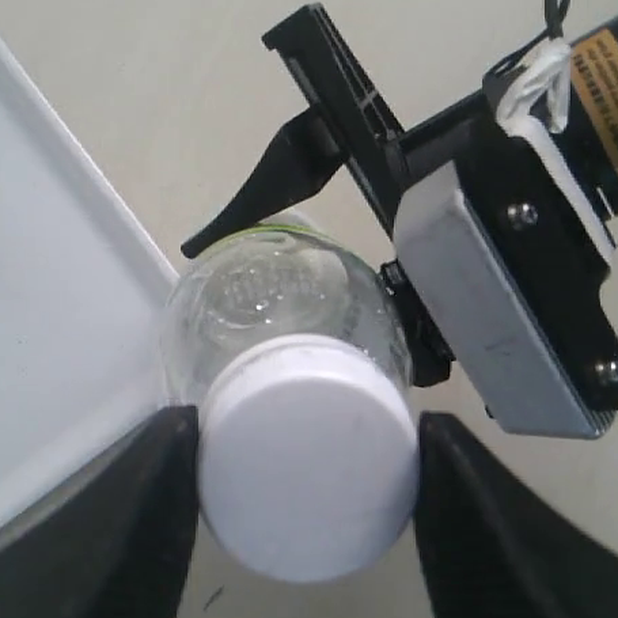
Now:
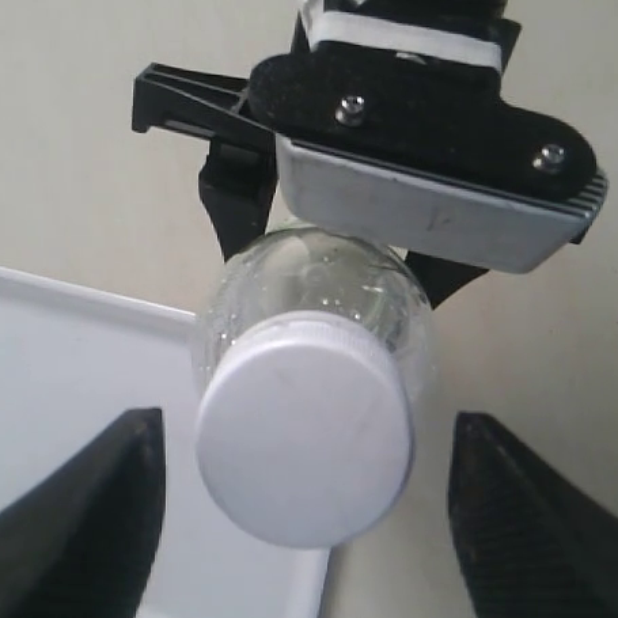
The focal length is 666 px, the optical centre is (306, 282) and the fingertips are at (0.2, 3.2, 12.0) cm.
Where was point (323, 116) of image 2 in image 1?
[501, 201]
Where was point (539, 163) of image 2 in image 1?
[601, 369]
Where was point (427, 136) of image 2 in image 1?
[548, 281]
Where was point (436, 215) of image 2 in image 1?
[505, 343]
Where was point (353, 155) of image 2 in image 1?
[496, 251]
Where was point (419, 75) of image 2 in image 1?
[563, 223]
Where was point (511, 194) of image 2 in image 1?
[567, 376]
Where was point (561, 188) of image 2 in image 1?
[598, 400]
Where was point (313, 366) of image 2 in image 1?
[363, 413]
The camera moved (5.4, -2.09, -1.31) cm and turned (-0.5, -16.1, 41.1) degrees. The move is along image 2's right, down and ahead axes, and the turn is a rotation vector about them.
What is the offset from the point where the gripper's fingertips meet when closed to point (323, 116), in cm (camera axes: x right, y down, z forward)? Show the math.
In image 1: (501, 201)
Lens distortion: small
With the camera's turn undone = (501, 201) rotated by (0.5, 16.1, -41.1) degrees = (589, -4)
Shift in x = 589 − 323 = 266 px
Pixels from centre = 589 − 306 = 283 px
Depth = (focal length × move right − pixels from centre × move ahead) / shift = (666 × 5.4 − 283 × (-1.31)) / 266 = (3596.4 − (-370.73)) / 266 = 3967.13 / 266 = 14.9 cm
Right of the camera = (x − centre x) × depth / focal length = (323 − 306) × 14.9 / 666 = 0.4 cm
Down from the camera = (y − centre y) × depth / focal length = (116 − 282) × 14.9 / 666 = -3.7 cm
Offset = (right, down, depth) − fingertips = (0.4, -3.7, 14.9) − (0.2, 3.2, 12.0) = (0.2, -6.9, 2.9) cm
Between the fingers? no
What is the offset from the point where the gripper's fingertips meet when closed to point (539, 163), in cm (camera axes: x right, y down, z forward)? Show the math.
In image 1: (601, 369)
Lens distortion: small
With the camera's turn undone = (601, 369) rotated by (0.5, 16.1, -41.1) degrees = (826, 50)
Shift in x = 826 − 539 = 287 px
Pixels from centre = 826 − 306 = 520 px
Depth = (focal length × move right − pixels from centre × move ahead) / shift = (666 × 5.4 − 520 × (-1.31)) / 287 = (3596.4 − (-681.2)) / 287 = 4277.6 / 287 = 14.9 cm
Right of the camera = (x − centre x) × depth / focal length = (539 − 306) × 14.9 / 666 = 5.2 cm
Down from the camera = (y − centre y) × depth / focal length = (163 − 282) × 14.9 / 666 = -2.7 cm
Offset = (right, down, depth) − fingertips = (5.2, -2.7, 14.9) − (0.2, 3.2, 12.0) = (5.0, -5.9, 2.9) cm
Between the fingers? no
